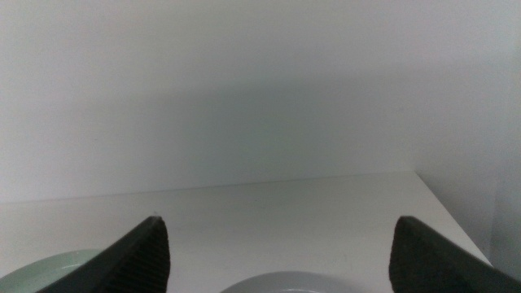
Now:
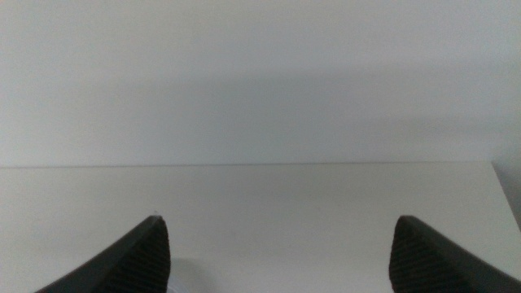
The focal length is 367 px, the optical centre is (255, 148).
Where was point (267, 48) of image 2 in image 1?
[210, 63]
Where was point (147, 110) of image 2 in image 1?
[103, 127]
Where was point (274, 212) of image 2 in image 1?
[215, 213]
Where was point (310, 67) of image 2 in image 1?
[246, 79]
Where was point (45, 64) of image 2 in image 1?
[16, 82]
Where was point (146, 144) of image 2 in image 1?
[97, 166]
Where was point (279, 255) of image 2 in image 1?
[217, 238]
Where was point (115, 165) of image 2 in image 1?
[61, 195]
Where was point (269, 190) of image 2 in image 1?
[213, 200]
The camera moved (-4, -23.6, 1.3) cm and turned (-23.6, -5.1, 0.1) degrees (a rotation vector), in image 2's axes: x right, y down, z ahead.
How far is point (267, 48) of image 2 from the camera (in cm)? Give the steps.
In image 1: (210, 63)
Lens distortion: small
With the camera's turn undone = (210, 63) rotated by (23.6, 5.1, -0.1) degrees = (237, -123)
Disparity in y = -123 - 48 = -171 px
Pixels from centre = -123 - 148 = -271 px
Depth = (focal length * move down - pixels from centre * move ahead) / disparity = (367 * (-23.6) - (-271) * 1.3) / (-171) = (-8661.2 - (-352.3)) / (-171) = -8308.9 / (-171) = 48.6 cm
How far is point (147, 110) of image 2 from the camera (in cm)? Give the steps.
In image 1: (103, 127)
Lens distortion: small
With the camera's turn undone = (103, 127) rotated by (23.6, 5.1, -0.1) degrees = (125, -34)
Disparity in y = -34 - 110 = -144 px
Pixels from centre = -34 - 148 = -182 px
Depth = (focal length * move down - pixels from centre * move ahead) / disparity = (367 * (-23.6) - (-182) * 1.3) / (-144) = (-8661.2 - (-236.6)) / (-144) = -8424.6 / (-144) = 58.5 cm
